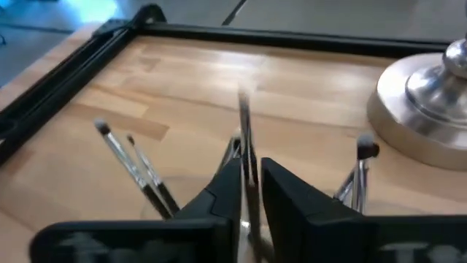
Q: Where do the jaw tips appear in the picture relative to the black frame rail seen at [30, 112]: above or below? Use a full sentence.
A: In the picture, the jaw tips are below the black frame rail seen at [30, 112].
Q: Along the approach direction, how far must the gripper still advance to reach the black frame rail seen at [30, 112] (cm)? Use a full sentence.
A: For the fingertips to be even with the black frame rail seen at [30, 112], the arm must advance 24.6 centimeters.
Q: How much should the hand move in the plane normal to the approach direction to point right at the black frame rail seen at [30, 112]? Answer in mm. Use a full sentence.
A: Aligning the claw with the black frame rail seen at [30, 112] in the gripper's own frame takes 317 millimeters left and 44 millimeters down.
